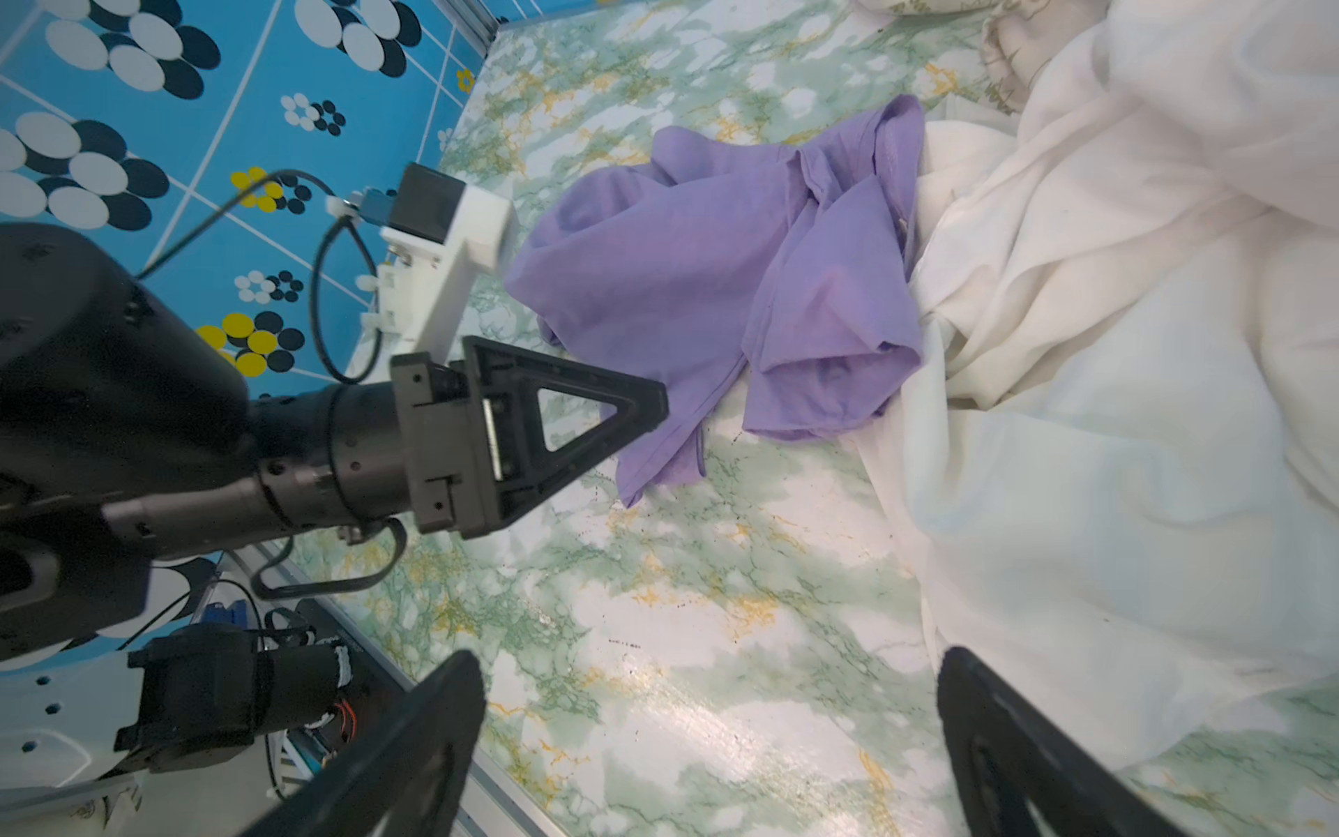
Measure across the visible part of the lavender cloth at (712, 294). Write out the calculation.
True size ≈ 27.0 cm
Endpoints: (562, 345), (911, 227)
Apparent size = √((911 - 562)² + (345 - 227)²) = 368 px
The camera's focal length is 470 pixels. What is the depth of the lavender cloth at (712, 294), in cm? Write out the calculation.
Depth = focal length × true size / apparent size = 470 × 27.0 / 368 = 34.5 cm
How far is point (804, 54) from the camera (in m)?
0.418
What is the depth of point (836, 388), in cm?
25.8
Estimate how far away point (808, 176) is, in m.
0.309
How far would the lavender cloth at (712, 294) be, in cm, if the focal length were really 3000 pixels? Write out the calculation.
Depth = focal length × true size / apparent size = 3000 × 27.0 / 368 = 220.1 cm
